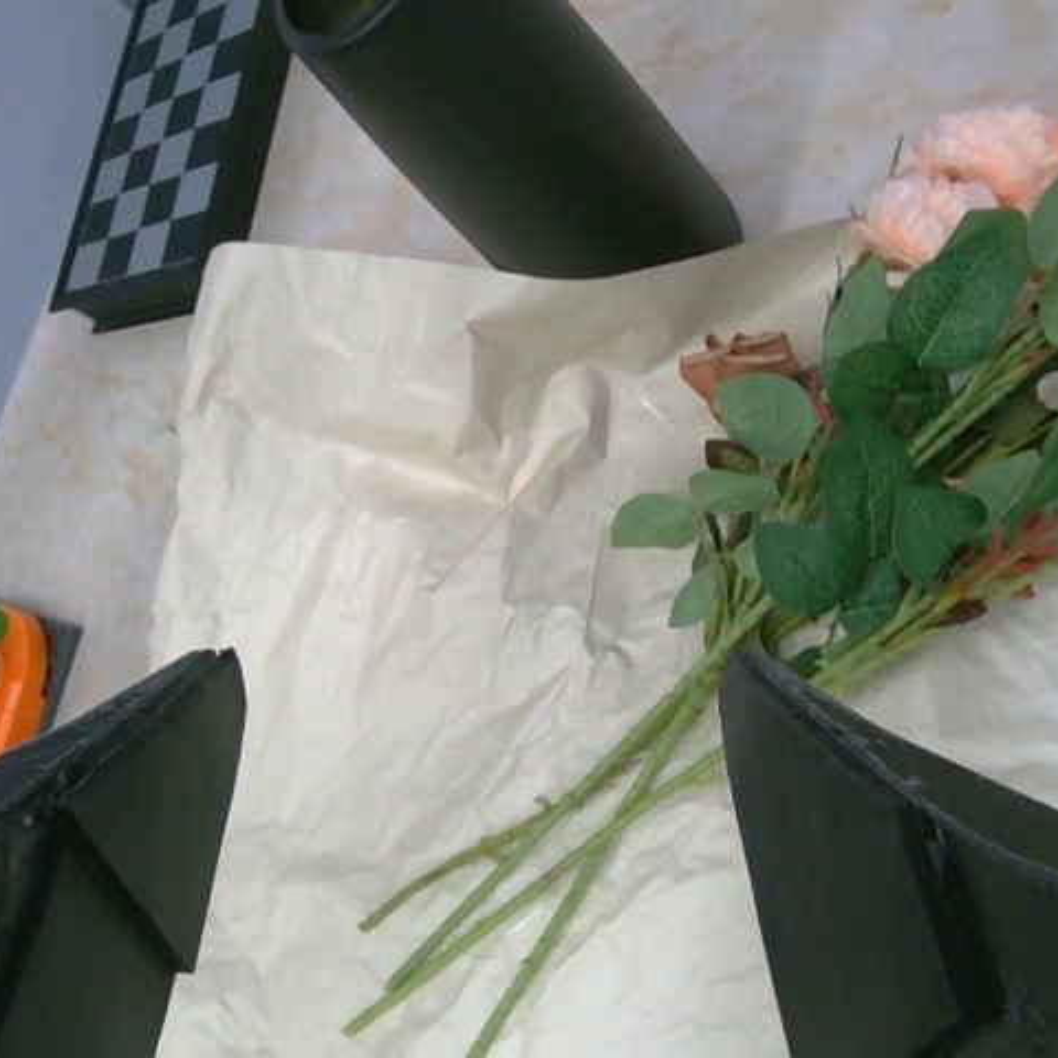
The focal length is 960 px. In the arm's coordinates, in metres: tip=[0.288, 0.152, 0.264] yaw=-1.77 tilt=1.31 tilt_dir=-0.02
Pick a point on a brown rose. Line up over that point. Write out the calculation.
Brown rose: pixel (761, 353)
Going straight down, the gripper lands at: (851, 813)
Gap right in the picture ≈ -0.003 m
Gap up in the picture ≈ 0.172 m
Picture right, in the arm's axes = (cos(yaw), sin(yaw)) = (cos(-1.77), sin(-1.77)) = (-0.198, -0.980)
Picture up, in the arm's axes = (-sin(yaw), cos(yaw)) = (0.980, -0.198)
Move = gap right × picture right + gap up × picture up = -0.003 × (-0.198, -0.980) + 0.172 × (0.980, -0.198) = (0.169, -0.031) m
New position = tip + move = (0.288, 0.152) + (0.169, -0.031) = (0.457, 0.121) m
Distance to move = √(0.169² + (-0.031)²) = 0.172 m
Lined up to begin with (within 0.02 m)? 0.172 ≥ 0.02, so no
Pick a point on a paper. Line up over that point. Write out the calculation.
Paper: pixel (437, 408)
Going straight down, the gripper lands at: (851, 813)
Gap right in the picture ≈ -0.149 m
Gap up in the picture ≈ 0.183 m
Picture right, in the arm's axes = (cos(yaw), sin(yaw)) = (cos(-1.77), sin(-1.77)) = (-0.198, -0.980)
Picture up, in the arm's axes = (-sin(yaw), cos(yaw)) = (0.980, -0.198)
Move = gap right × picture right + gap up × picture up = -0.149 × (-0.198, -0.980) + 0.183 × (0.980, -0.198) = (0.209, 0.110) m
New position = tip + move = (0.288, 0.152) + (0.209, 0.110) = (0.497, 0.262) m
Distance to move = √(0.209² + 0.110²) = 0.236 m
Lined up to begin with (within 0.02 m)? 0.236 ≥ 0.02, so no
